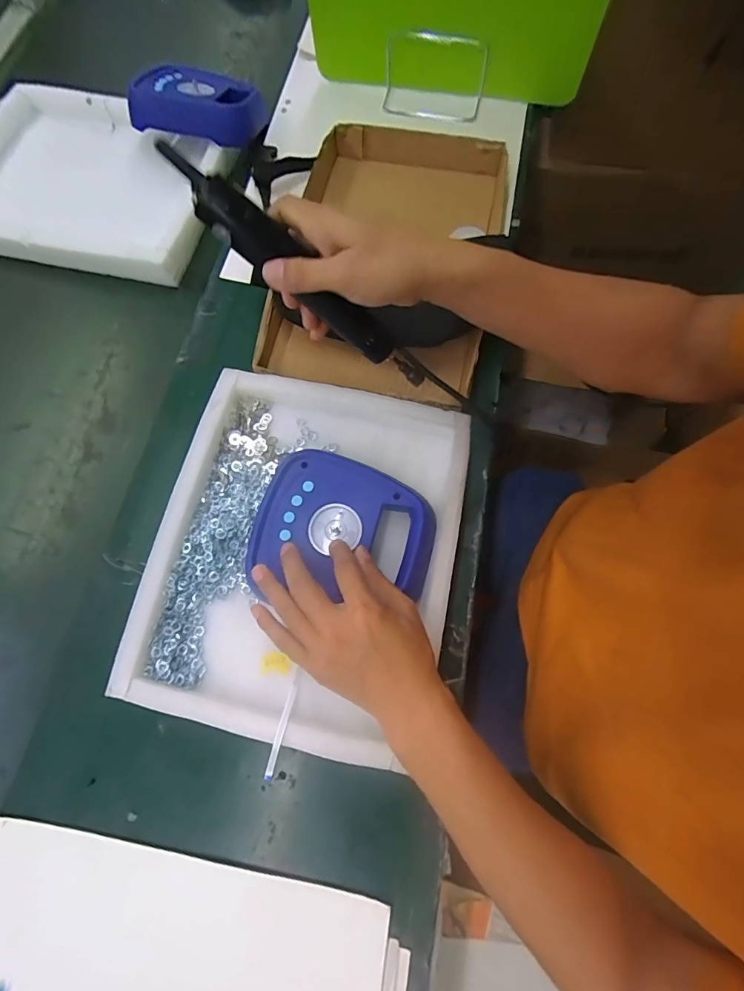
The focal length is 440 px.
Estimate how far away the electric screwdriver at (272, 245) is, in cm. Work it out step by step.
Opposite edges: (158, 151), (394, 345)
Physical size across the view: about 26.4 cm
Size in the image = sqrt((394 - 158)^2 + (345 - 151)^2) = 306 px
Distance = focal length * physical size / size in the image = 440 * 26.4 / 306 = 38.0 cm
